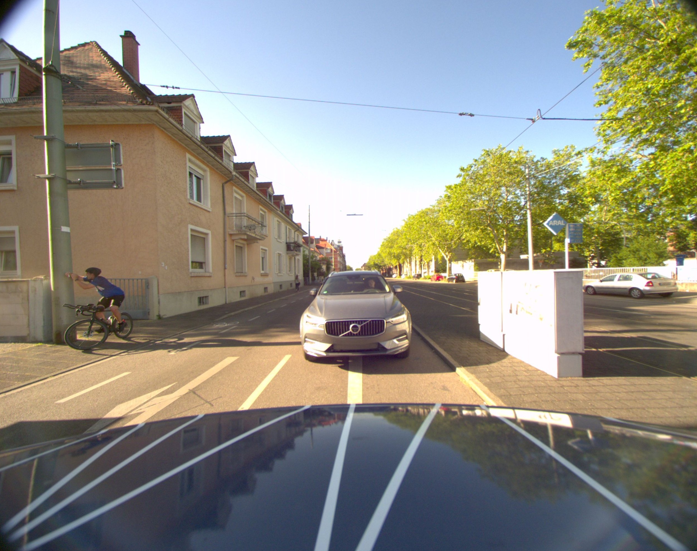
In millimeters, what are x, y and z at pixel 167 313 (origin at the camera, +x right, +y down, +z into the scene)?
(-6906, 1440, 9793)

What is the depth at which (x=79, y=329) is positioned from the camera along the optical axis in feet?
18.7

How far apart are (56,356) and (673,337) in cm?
1347

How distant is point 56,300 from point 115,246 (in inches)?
166

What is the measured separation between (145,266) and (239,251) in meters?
7.14

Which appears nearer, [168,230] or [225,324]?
[225,324]

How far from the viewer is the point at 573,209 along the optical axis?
938 inches

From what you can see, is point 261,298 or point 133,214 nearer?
point 133,214

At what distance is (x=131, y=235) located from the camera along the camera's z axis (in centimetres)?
938

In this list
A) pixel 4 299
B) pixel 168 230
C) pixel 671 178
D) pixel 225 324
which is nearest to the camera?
pixel 4 299

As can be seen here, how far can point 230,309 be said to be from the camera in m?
12.6

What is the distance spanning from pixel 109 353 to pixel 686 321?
1520 centimetres

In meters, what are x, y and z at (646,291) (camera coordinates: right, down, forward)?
(15.65, 0.85, 12.93)

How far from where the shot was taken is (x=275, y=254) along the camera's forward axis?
23.0 meters

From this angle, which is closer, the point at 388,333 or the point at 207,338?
the point at 388,333

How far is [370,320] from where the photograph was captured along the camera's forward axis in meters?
3.92

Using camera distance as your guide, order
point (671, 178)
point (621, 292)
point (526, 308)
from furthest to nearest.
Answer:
point (621, 292) → point (671, 178) → point (526, 308)

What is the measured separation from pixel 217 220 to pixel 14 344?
880cm

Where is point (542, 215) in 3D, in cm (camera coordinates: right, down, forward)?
(1993, -612, 2556)

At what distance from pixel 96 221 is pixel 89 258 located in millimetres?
1377

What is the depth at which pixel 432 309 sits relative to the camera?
10.8 m

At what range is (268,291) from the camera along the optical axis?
20.9 m

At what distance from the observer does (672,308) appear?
998 centimetres
